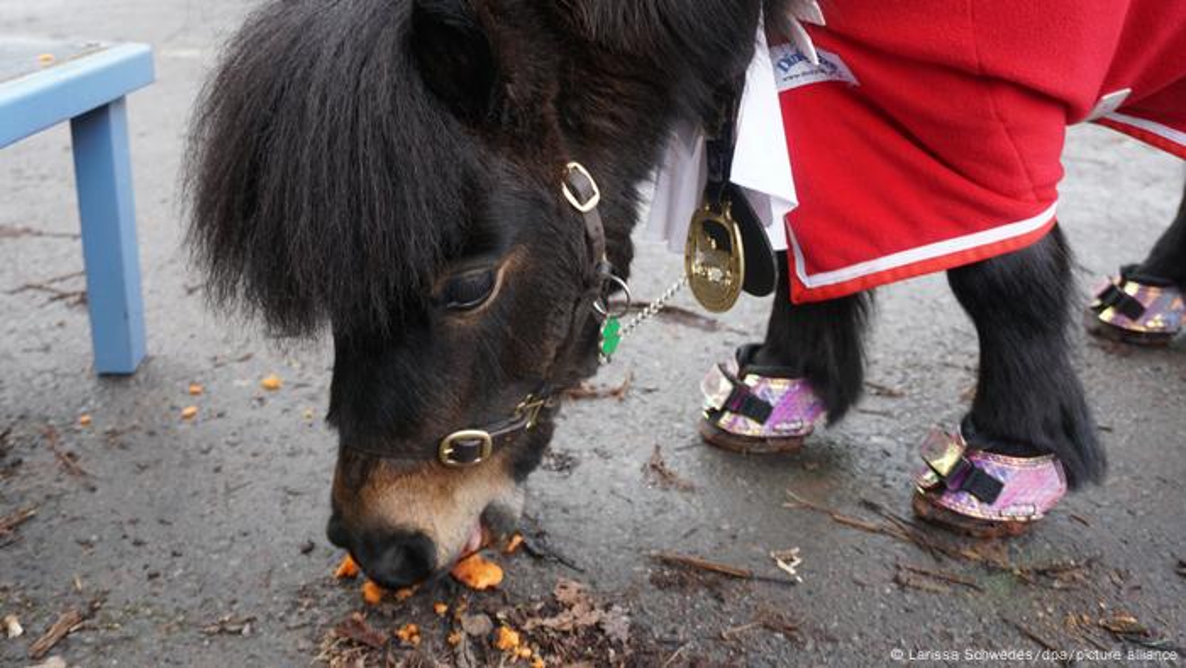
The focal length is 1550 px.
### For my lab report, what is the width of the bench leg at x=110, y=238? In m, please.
0.039

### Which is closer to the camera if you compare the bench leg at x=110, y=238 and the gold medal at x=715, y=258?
gold medal

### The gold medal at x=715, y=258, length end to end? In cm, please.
6.6

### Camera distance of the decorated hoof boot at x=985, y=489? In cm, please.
99.4

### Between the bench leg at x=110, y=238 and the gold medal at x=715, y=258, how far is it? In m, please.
0.490

